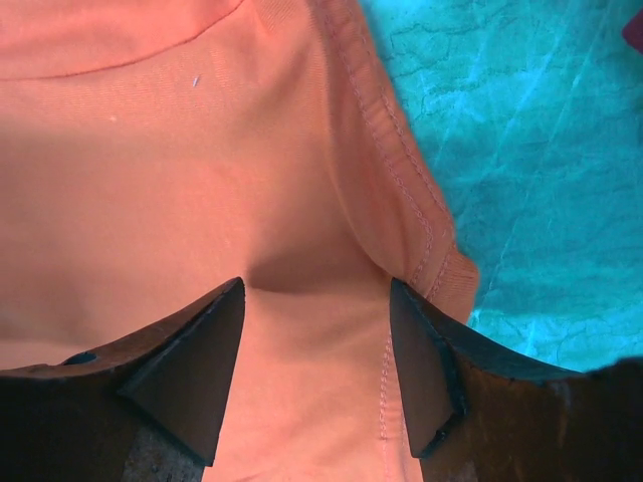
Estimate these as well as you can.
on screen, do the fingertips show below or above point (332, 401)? above
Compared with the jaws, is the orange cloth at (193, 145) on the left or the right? left
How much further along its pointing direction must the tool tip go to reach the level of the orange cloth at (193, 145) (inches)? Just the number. 1.1
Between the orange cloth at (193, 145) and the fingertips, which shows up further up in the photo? the orange cloth at (193, 145)
